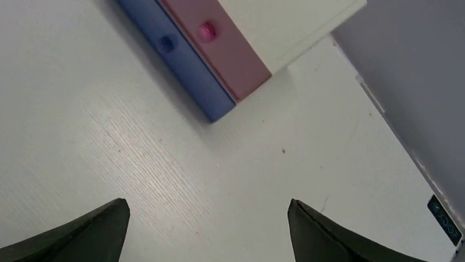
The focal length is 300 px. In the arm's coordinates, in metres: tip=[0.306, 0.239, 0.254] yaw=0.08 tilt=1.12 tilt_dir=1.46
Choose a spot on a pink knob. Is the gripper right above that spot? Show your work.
Pink knob: at (207, 33)
Where the gripper would land: (143, 221)
Offset right in the image ≈ 0.032 m
Offset up in the image ≈ 0.179 m
Image right, in the arm's axes = (cos(yaw), sin(yaw)) = (cos(0.08), sin(0.08)) = (0.997, 0.080)
Image up, in the arm's axes = (-sin(yaw), cos(yaw)) = (-0.080, 0.997)
Move = offset right * image right + offset up * image up = 0.032 * (0.997, 0.080) + 0.179 * (-0.080, 0.997) = (0.018, 0.181) m
Target = tip + move = (0.306, 0.239) + (0.018, 0.181) = (0.324, 0.420) m
Length of the move = sqrt(0.018^2 + 0.181^2) = 0.182 m
Lined up (within 0.02 m)? 0.182 >= 0.02, so no
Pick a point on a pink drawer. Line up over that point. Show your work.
Pink drawer: at (192, 4)
Where the gripper would land: (143, 221)
Offset right in the image ≈ 0.017 m
Offset up in the image ≈ 0.206 m
Image right, in the arm's axes = (cos(yaw), sin(yaw)) = (cos(0.08), sin(0.08)) = (0.997, 0.080)
Image up, in the arm's axes = (-sin(yaw), cos(yaw)) = (-0.080, 0.997)
Move = offset right * image right + offset up * image up = 0.017 * (0.997, 0.080) + 0.206 * (-0.080, 0.997) = (0.000, 0.207) m
Target = tip + move = (0.306, 0.239) + (0.000, 0.207) = (0.306, 0.446) m
Length of the move = sqrt(0.000^2 + 0.207^2) = 0.207 m
Already lined up (within 0.02 m)? 0.207 >= 0.02, so no
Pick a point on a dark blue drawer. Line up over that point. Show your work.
Dark blue drawer: at (138, 1)
Where the gripper would land: (143, 221)
Offset right in the image ≈ -0.031 m
Offset up in the image ≈ 0.255 m
Image right, in the arm's axes = (cos(yaw), sin(yaw)) = (cos(0.08), sin(0.08)) = (0.997, 0.080)
Image up, in the arm's axes = (-sin(yaw), cos(yaw)) = (-0.080, 0.997)
Move = offset right * image right + offset up * image up = -0.031 * (0.997, 0.080) + 0.255 * (-0.080, 0.997) = (-0.051, 0.252) m
Target = tip + move = (0.306, 0.239) + (-0.051, 0.252) = (0.255, 0.491) m
Length of the move = sqrt((-0.051)^2 + 0.252^2) = 0.257 m
Already lined up (within 0.02 m)? 0.257 >= 0.02, so no
